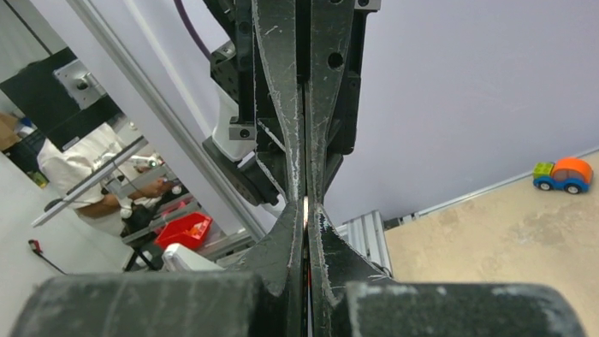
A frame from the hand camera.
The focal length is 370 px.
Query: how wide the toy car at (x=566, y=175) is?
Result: about 2.4 inches
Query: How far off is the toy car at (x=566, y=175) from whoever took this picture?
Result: about 28.2 inches
